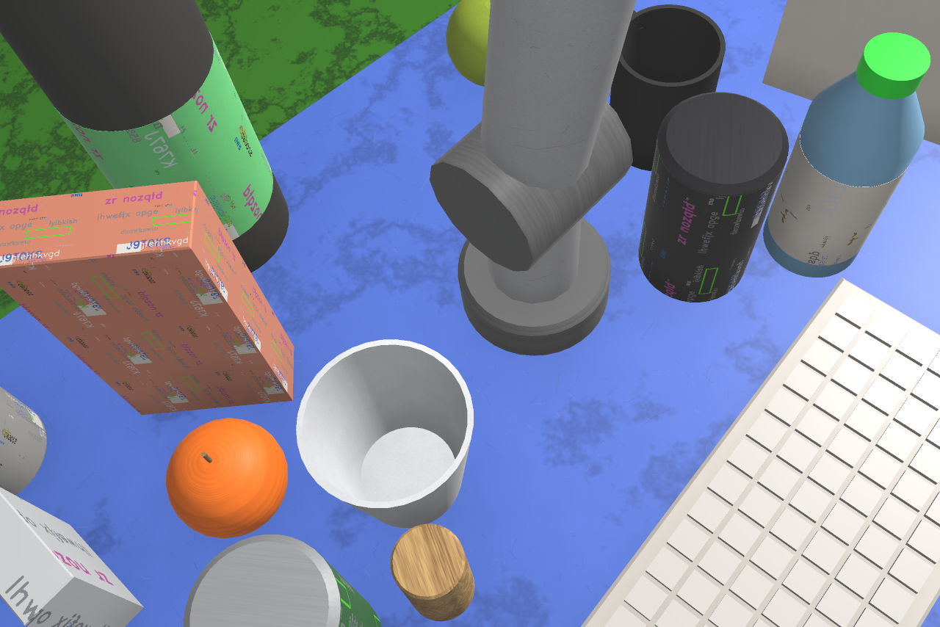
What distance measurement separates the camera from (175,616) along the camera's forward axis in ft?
1.633

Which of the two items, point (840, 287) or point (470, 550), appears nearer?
point (470, 550)

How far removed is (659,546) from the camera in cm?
48.1

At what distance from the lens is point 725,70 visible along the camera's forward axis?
0.641m

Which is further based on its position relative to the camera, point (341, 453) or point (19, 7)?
point (341, 453)

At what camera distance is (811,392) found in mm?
510

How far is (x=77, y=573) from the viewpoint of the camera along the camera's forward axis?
0.439 metres

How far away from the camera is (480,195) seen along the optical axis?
1.404ft

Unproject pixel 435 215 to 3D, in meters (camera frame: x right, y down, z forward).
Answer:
(-0.023, -0.065, 0.604)

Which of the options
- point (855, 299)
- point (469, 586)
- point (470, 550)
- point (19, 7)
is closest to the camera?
point (19, 7)

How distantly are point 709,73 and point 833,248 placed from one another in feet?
0.410

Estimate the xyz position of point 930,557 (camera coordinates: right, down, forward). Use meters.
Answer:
(0.234, 0.124, 0.465)

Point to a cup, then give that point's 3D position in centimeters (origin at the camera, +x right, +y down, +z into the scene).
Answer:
(388, 431), at (-4.8, 6.8, 53.1)

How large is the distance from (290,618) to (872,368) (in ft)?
1.129

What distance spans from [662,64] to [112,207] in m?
0.367

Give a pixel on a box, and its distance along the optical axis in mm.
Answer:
(147,296), 428 mm

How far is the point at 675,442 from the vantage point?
52.1 cm

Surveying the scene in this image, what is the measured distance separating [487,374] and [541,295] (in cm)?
6.2

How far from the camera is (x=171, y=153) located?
0.479 meters
